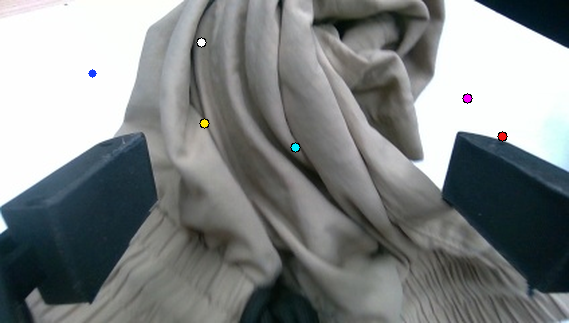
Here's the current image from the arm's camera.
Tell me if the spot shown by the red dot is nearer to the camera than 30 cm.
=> Yes.
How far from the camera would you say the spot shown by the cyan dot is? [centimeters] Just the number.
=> 11
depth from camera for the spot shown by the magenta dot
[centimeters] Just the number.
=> 25
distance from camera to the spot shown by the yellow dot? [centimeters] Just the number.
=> 12
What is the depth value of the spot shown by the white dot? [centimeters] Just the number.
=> 12
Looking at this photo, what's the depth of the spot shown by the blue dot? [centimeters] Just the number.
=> 19
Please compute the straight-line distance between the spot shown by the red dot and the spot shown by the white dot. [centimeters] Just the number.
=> 24
